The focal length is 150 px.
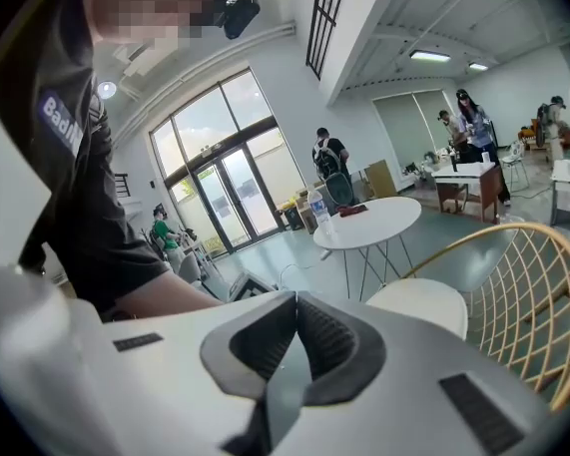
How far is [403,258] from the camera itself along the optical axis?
1.139m

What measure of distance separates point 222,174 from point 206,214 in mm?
1096

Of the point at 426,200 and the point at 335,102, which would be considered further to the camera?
the point at 335,102

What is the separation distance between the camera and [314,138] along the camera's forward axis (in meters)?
2.921

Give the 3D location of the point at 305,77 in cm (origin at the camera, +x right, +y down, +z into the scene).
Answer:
(43.6, -347.2, 251.9)

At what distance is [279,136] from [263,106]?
2.829ft

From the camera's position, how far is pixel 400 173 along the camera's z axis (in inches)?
119.32

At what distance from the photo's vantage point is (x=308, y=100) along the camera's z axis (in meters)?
2.690

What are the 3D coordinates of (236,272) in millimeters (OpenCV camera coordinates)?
(-894, 824, 2668)

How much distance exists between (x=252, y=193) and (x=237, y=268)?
70.30 inches

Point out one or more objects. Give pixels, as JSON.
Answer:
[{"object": "cushion", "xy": [425, 304]}]

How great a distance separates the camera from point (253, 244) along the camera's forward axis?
3.767 meters

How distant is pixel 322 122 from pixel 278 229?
9.012 feet

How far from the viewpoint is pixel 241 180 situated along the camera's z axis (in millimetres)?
3460

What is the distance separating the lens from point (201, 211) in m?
3.633

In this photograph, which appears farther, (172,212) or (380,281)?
(172,212)

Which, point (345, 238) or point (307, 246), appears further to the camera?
point (307, 246)

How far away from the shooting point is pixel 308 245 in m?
2.394
